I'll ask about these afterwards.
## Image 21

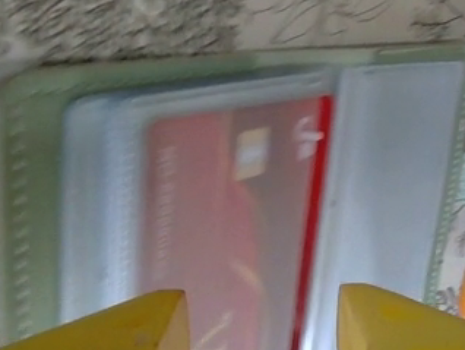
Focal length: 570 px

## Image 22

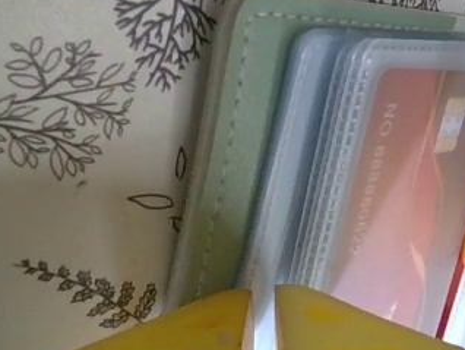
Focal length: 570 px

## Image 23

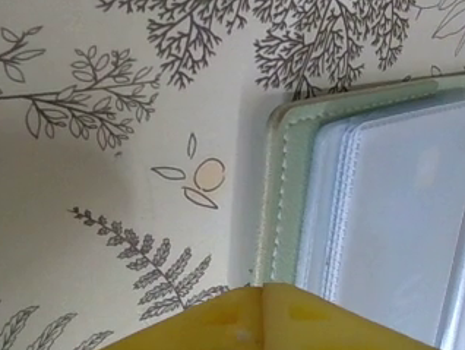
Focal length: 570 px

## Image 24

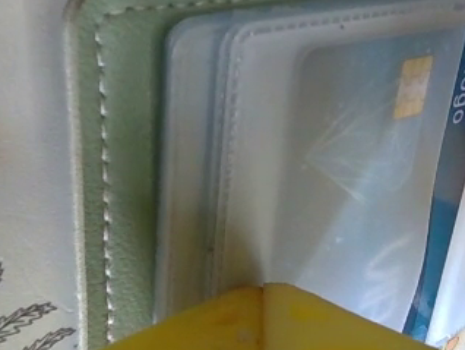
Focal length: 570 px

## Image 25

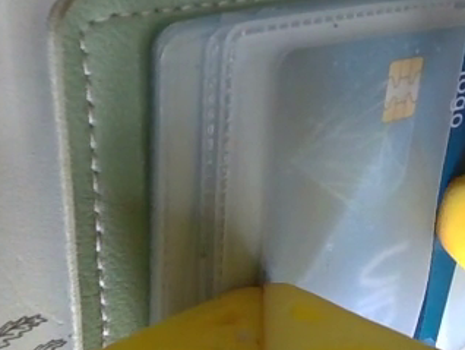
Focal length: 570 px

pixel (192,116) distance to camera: 3.0 inches
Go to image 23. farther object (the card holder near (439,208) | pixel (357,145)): The card holder near (439,208)
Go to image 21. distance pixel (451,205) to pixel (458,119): 1.4 inches
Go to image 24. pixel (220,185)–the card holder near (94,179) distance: 0.7 inches
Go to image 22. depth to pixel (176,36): 3.0 inches
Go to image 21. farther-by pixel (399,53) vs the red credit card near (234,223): 1.3 inches
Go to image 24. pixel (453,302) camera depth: 5.7 inches
